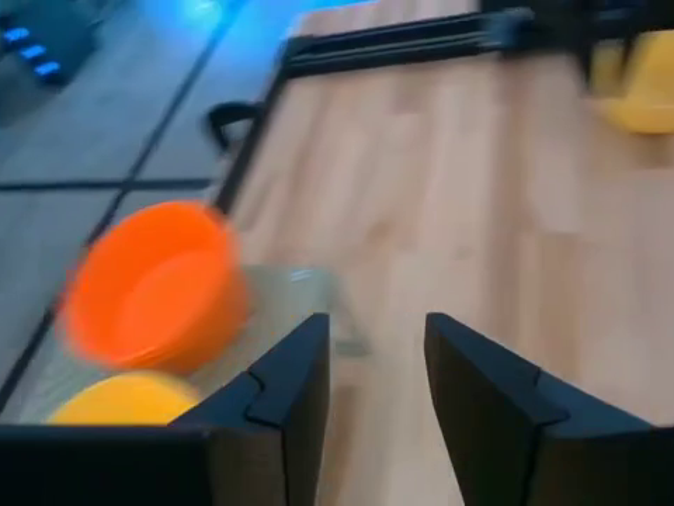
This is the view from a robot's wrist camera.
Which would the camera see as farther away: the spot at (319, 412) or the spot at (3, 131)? the spot at (3, 131)
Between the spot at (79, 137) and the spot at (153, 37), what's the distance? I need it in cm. approx. 104.8 centimeters
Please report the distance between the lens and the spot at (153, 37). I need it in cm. approx. 332.9 centimeters
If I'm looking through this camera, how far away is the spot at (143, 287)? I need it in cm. approx. 34.1 centimeters
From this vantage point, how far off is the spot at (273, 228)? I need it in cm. approx. 56.5 centimeters
